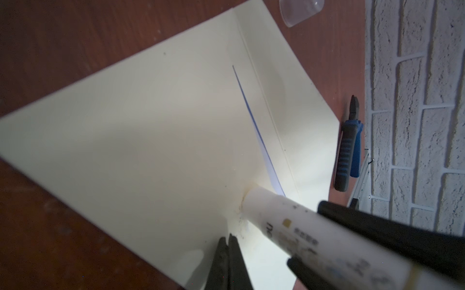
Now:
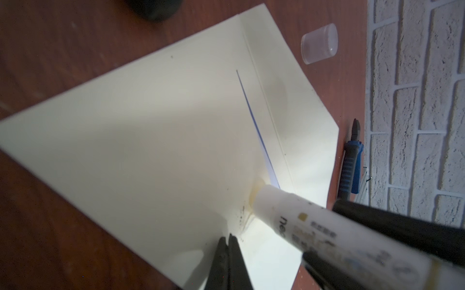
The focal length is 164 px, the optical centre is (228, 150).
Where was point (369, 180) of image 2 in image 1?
[371, 162]
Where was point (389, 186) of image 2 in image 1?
[392, 167]
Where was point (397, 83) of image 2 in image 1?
[399, 55]
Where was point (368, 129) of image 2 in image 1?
[369, 108]
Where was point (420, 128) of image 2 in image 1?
[425, 103]
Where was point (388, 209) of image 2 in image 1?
[392, 191]
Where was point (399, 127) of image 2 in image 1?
[403, 103]
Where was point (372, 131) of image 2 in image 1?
[373, 110]
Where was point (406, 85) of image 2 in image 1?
[409, 56]
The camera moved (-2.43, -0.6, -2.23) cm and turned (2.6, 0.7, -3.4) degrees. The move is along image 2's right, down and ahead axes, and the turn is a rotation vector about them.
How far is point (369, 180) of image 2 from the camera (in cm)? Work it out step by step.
In image 1: (371, 162)
Lens distortion: small
Corrected for the turn = (371, 162) rotated by (-2.6, -0.7, 3.4) degrees = (367, 178)
Parallax in x = 367 - 369 = -2 px, too small to triangulate
Depth: about 53.5 cm
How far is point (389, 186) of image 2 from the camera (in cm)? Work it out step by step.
In image 1: (392, 167)
Lens distortion: small
Corrected for the turn = (392, 167) rotated by (-2.6, -0.7, 3.4) degrees = (388, 184)
Parallax in y = 184 - 186 = -2 px, too small to triangulate
Depth: about 50.5 cm
